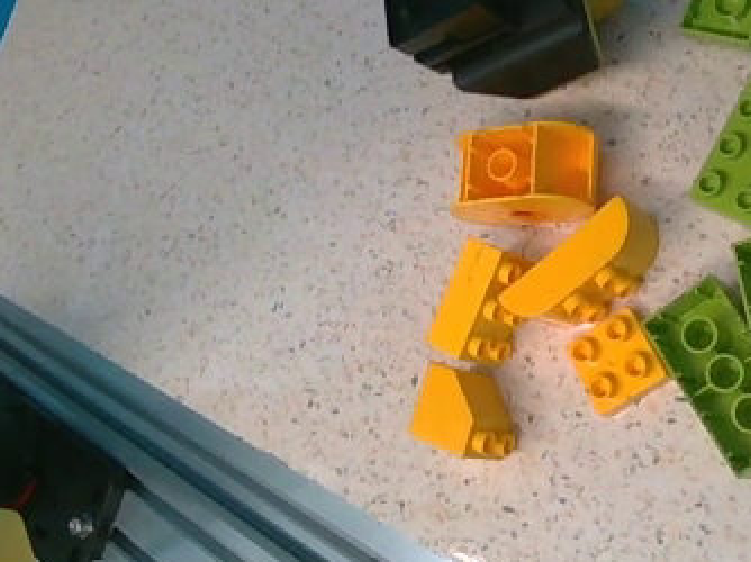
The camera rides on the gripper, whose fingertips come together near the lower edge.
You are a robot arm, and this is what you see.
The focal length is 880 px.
From the end effector fingertips to the aluminium rail at (248, 554) it is 375 millimetres.
